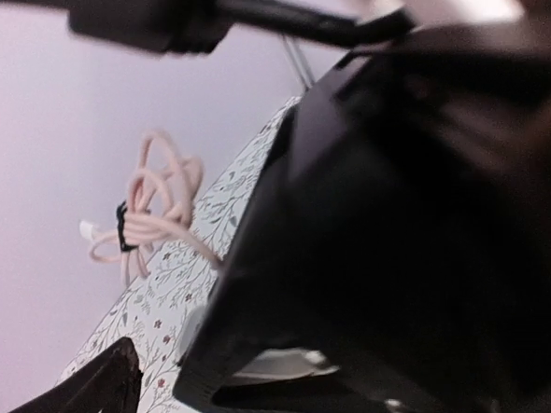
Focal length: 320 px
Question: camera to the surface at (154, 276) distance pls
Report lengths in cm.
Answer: It's about 57.3 centimetres away.

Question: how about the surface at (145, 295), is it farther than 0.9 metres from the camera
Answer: No

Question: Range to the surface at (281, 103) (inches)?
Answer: I'd estimate 30.3 inches.

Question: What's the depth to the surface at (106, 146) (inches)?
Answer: 19.6 inches, roughly.

